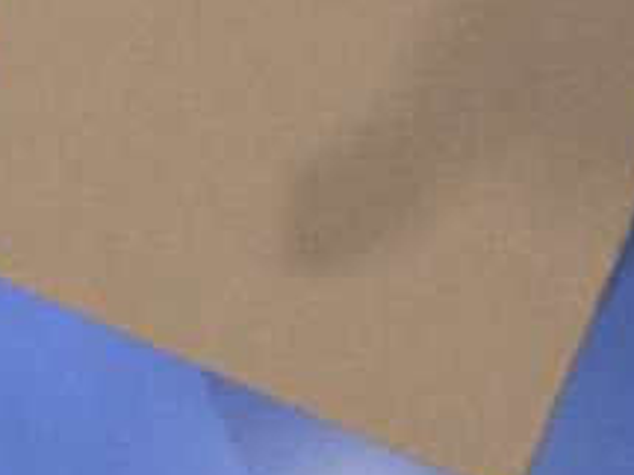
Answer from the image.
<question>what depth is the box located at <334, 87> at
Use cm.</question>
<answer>roughly 16.2 cm</answer>
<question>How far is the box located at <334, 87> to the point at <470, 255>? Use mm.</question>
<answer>roughly 35 mm</answer>
